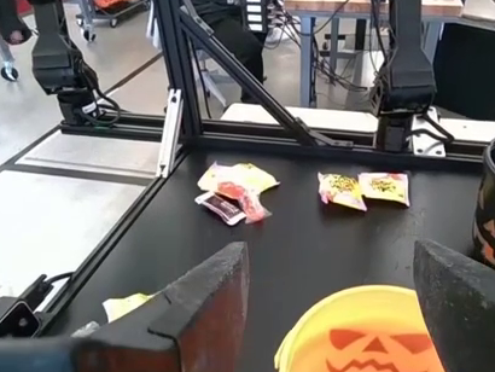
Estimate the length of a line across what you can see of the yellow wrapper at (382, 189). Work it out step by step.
Real size ~ 7.1 cm
Endpoints: (361, 189), (408, 189)
Apparent size = 408 - 361 = 47 px
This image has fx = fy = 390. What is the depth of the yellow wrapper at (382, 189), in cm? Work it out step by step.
Depth = focal length * real size / apparent size = 390 * 7.1 / 47 = 58.9 cm
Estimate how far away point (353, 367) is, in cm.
34.7
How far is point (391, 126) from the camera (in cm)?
63.0
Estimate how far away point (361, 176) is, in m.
0.609
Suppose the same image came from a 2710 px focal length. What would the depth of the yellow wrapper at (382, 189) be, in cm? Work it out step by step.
Depth = focal length * real size / apparent size = 2710 * 7.1 / 47 = 409.4 cm
